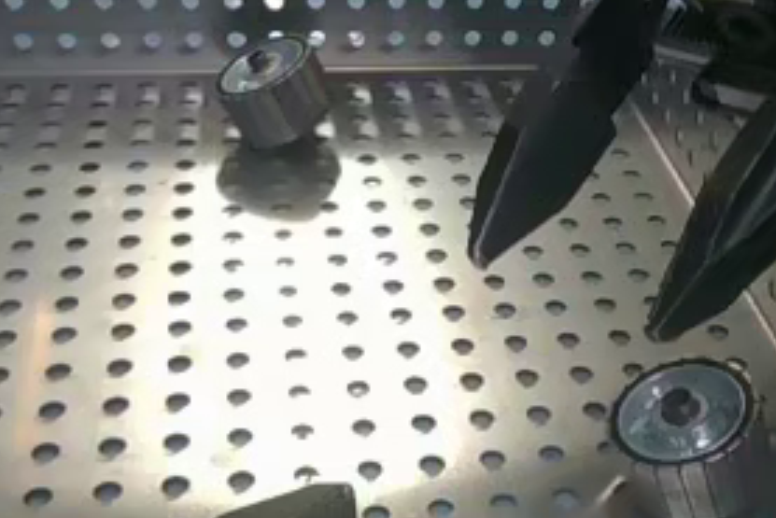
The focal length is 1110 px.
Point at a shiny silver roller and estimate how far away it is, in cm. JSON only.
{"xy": [275, 82], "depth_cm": 35.5}
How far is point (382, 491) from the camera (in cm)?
26.0
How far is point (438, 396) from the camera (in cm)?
28.6
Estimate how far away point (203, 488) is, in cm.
25.6
